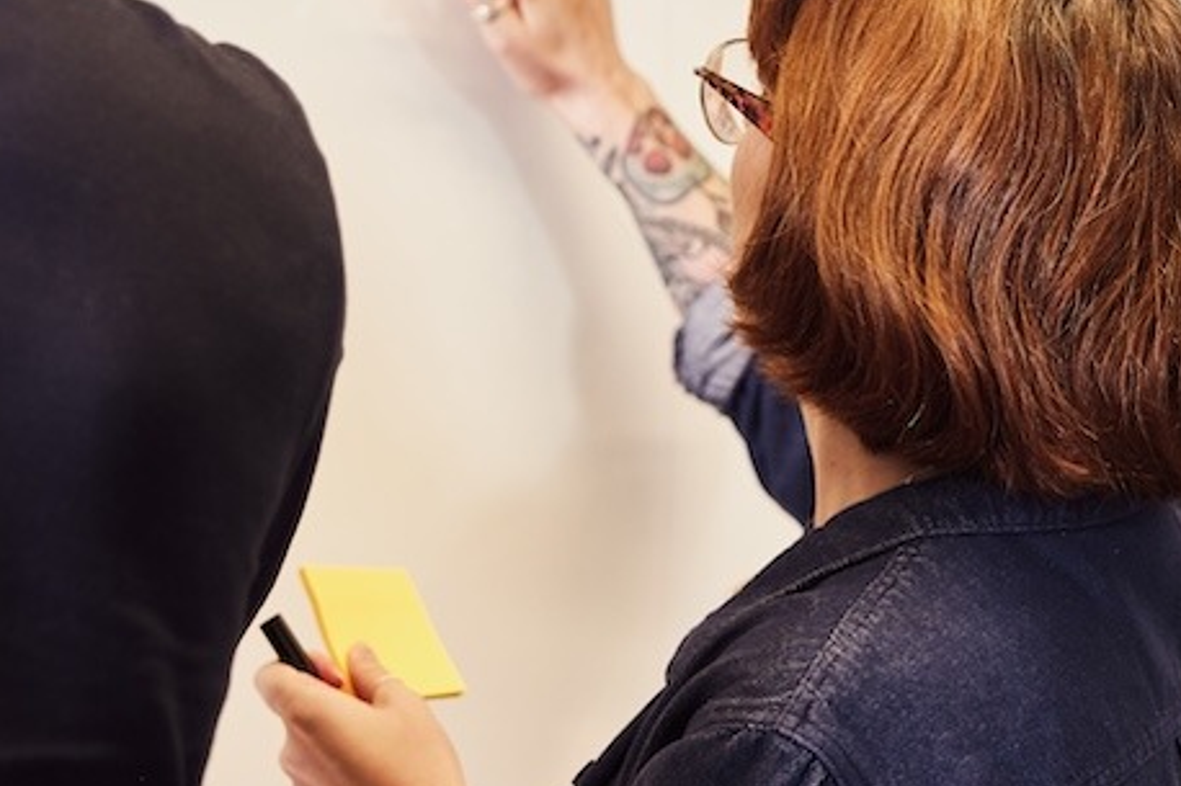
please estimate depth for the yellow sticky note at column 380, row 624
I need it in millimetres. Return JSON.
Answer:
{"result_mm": 1927}
